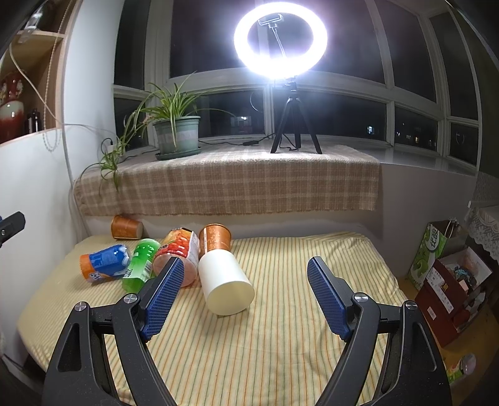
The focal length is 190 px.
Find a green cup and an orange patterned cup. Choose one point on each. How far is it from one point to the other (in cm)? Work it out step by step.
Green cup: pixel (141, 264), depth ≈ 29.8 cm
Orange patterned cup: pixel (214, 239), depth ≈ 36.4 cm
Offset in the image plane ≈ 13.4 cm
Depth offset = 36.4 − 29.8 = 6.6 cm
Distance = √(offset in the image plane² + depth offset²) = √(13.4² + 6.6²) = 14.9 cm
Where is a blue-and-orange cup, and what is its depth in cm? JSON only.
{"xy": [104, 262], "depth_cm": 30.4}
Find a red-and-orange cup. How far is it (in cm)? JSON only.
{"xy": [179, 250], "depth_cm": 30.0}
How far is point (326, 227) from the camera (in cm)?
46.3
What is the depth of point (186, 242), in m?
0.333
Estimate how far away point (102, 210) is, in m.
0.480
